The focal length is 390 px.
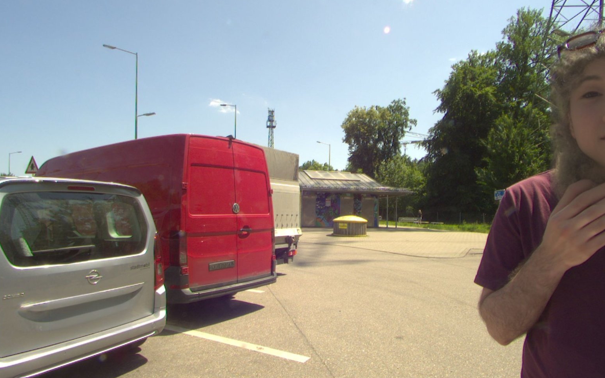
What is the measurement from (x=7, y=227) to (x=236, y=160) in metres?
3.12

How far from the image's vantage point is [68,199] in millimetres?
3260

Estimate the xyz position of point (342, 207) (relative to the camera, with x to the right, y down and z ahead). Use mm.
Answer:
(3099, 1363, 29929)

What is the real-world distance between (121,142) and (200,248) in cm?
220

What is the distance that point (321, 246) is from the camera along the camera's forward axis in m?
16.8

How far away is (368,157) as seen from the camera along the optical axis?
6512cm

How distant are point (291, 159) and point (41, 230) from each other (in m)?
6.68

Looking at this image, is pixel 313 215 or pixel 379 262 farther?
pixel 313 215

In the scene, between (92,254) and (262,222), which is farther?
(262,222)

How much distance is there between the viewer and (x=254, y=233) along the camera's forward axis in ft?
19.0

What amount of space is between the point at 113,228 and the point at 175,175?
1.02 metres

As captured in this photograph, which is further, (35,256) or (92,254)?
(92,254)

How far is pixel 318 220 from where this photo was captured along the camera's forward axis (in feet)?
96.4

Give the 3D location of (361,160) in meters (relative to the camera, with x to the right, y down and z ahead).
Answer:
(9.96, -4.58, 65.53)

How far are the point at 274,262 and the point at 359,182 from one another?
25173 millimetres

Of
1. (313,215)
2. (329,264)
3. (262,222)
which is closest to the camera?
(262,222)

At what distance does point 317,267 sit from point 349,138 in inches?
2187

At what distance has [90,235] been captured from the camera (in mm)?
3389

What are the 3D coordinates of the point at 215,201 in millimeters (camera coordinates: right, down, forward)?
(-1178, 162, 5236)

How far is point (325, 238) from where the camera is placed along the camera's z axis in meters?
20.0

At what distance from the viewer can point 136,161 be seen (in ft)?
18.1

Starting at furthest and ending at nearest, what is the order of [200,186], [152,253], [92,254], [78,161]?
[78,161] > [200,186] > [152,253] > [92,254]

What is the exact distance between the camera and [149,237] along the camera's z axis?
3.85 metres
